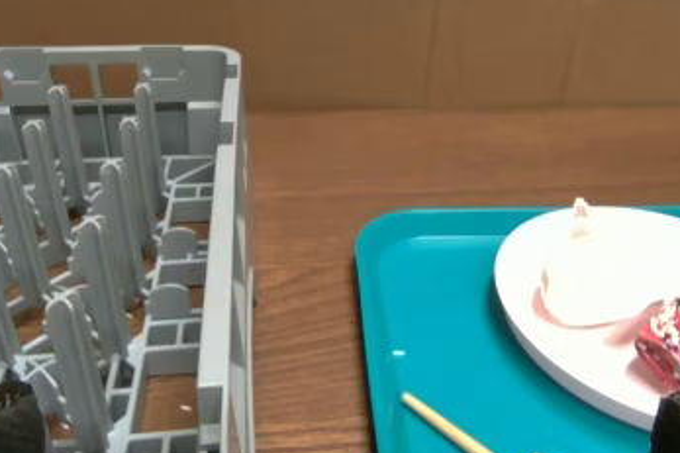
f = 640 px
L/R of the grey dish rack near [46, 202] w.r.t. gripper = left
L/R of the white plate near [586, 355] w.r.t. gripper = right
the grey dish rack observed depth (millimetres) = 371
the white plate near [586, 355] forward offset from the jaw tips along the gripper's axis (millimetres) = 190
